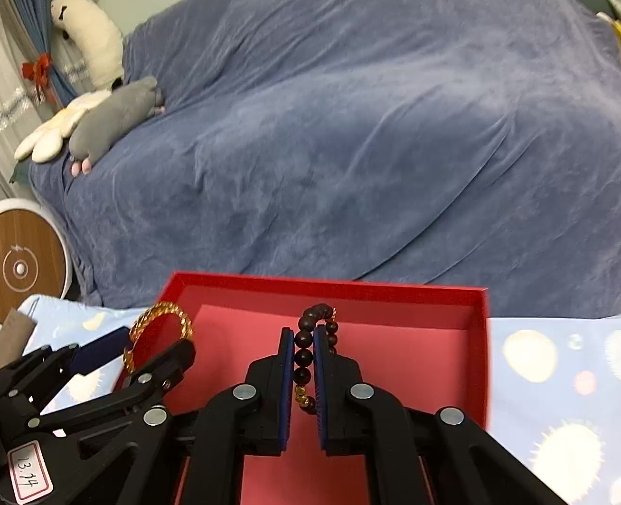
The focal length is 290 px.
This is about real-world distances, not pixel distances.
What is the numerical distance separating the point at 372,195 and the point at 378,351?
417mm

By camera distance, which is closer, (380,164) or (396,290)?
(396,290)

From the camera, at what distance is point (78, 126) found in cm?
74.4

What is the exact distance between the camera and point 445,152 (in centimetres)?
48.1

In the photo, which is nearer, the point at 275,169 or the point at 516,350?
the point at 516,350

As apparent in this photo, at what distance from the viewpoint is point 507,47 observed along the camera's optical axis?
0.537 metres

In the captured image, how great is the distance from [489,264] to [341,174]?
0.371 metres

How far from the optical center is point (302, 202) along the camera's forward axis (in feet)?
2.001

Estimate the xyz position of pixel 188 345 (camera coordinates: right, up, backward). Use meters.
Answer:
(-0.070, -0.053, -0.152)

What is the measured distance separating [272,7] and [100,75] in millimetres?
1100

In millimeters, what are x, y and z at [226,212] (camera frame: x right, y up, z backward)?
(-199, 96, -674)

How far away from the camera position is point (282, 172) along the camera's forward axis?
583 millimetres

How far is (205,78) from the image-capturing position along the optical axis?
875mm

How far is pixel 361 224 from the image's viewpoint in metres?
0.597

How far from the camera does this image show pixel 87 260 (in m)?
0.943

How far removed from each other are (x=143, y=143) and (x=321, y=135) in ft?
1.856

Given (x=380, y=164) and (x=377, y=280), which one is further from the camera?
(x=377, y=280)

